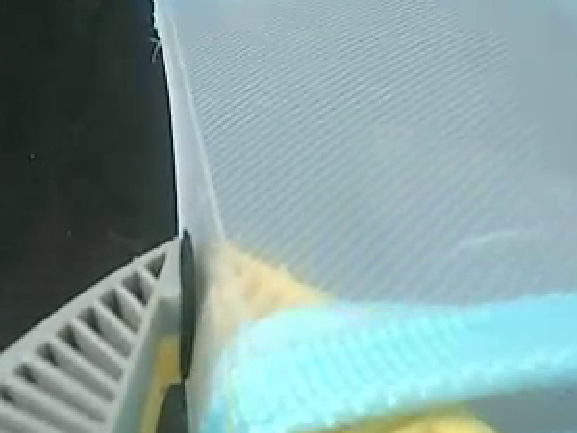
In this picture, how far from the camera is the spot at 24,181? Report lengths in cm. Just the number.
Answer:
26.7
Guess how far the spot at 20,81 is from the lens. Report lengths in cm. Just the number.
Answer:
27.7
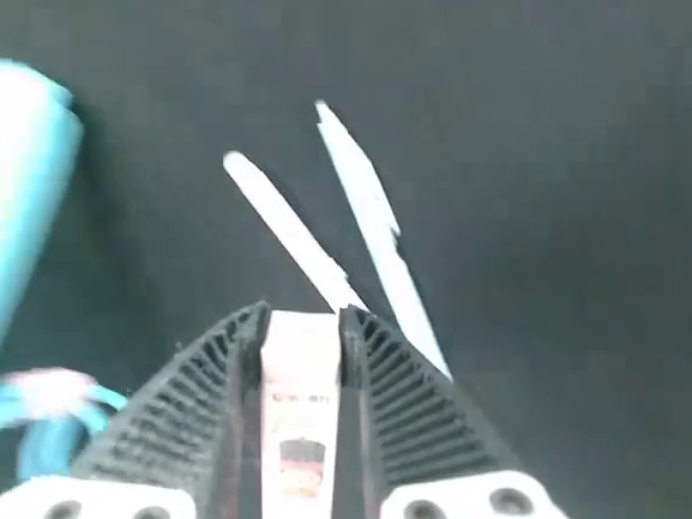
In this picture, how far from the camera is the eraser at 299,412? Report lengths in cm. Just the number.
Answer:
12.7
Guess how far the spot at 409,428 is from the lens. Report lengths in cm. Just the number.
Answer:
9.5
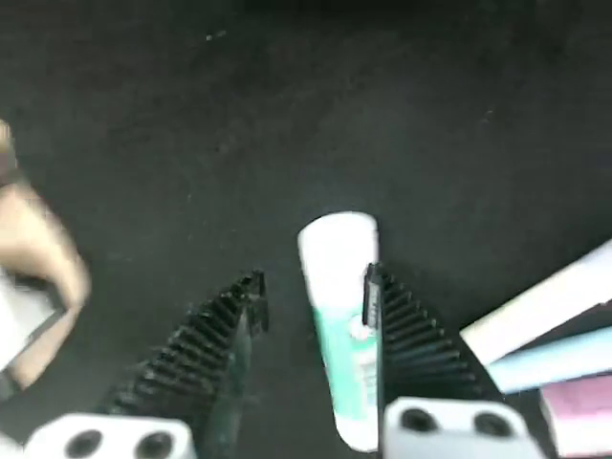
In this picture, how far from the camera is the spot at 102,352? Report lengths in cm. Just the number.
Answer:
18.0
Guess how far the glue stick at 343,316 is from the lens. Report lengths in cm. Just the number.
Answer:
13.8
